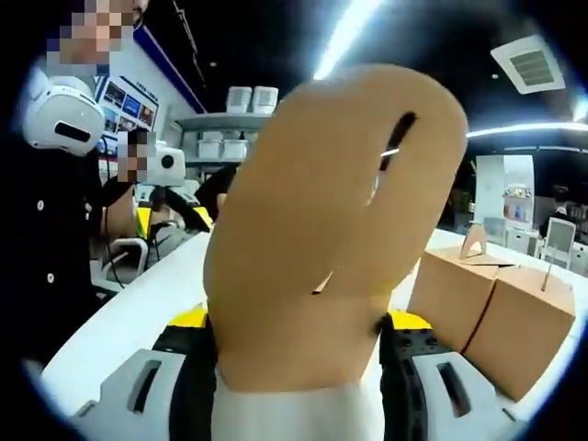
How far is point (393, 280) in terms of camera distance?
0.260 ft

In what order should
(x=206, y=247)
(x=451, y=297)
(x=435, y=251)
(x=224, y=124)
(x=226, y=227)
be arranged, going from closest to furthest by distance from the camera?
(x=226, y=227)
(x=451, y=297)
(x=435, y=251)
(x=206, y=247)
(x=224, y=124)

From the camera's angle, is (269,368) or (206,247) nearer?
(269,368)

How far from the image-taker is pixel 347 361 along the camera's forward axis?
0.087 m

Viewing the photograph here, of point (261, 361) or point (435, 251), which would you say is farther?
point (435, 251)

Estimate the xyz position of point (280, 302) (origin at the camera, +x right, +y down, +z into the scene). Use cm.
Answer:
(-0.7, 3.2, 7.1)

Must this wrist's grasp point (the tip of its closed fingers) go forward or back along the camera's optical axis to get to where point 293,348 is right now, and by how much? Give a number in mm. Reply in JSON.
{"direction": "back", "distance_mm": 50}

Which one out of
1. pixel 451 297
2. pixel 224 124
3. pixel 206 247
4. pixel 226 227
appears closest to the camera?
pixel 226 227

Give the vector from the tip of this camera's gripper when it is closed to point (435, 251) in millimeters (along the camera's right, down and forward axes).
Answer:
(138, -23, 44)

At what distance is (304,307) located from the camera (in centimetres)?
7.3

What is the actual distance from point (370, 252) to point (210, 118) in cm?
256.3

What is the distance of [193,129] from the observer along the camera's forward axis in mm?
2333

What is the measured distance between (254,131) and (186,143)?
4.066ft

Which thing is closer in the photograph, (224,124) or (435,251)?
(435,251)

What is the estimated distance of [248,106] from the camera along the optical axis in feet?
6.934

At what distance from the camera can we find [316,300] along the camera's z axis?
7.4 centimetres

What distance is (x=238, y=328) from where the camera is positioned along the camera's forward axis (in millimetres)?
75

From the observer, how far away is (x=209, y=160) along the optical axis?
2.045 metres

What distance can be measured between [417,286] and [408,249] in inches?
6.09

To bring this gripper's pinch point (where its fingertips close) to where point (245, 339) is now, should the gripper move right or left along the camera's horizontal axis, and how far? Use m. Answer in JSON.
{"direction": "left", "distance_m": 0.036}

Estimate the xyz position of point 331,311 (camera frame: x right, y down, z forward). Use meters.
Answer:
(0.014, 0.039, 0.077)

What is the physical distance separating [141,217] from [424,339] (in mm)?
278

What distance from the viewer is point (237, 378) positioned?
0.082 m

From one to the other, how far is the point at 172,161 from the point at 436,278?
38.6 centimetres

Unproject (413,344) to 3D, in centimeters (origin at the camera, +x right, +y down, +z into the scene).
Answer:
(5.1, 5.5, 6.2)

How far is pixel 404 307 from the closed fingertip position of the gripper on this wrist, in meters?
0.158

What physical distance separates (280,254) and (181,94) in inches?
129.91
